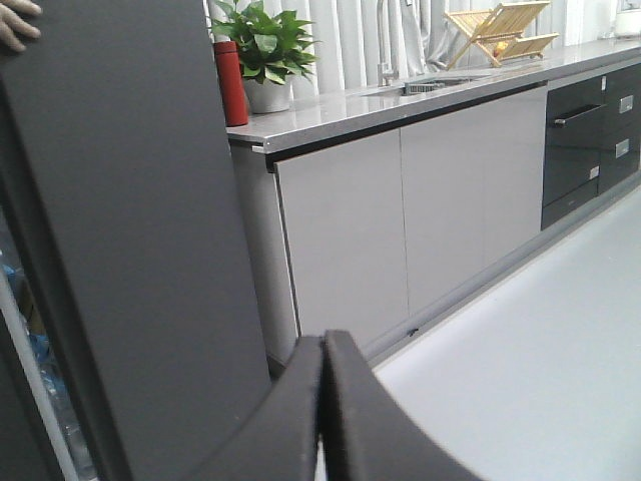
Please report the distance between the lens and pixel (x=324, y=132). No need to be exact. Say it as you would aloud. one hundred seventeen centimetres
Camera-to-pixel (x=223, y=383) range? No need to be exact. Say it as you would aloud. one hundred six centimetres
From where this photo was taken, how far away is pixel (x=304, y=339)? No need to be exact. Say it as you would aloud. twelve centimetres
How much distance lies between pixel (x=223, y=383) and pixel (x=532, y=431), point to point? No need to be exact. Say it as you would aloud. sixty-seven centimetres
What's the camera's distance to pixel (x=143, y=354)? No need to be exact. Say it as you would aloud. ninety-three centimetres
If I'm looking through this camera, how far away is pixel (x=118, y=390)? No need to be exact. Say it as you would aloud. ninety-one centimetres
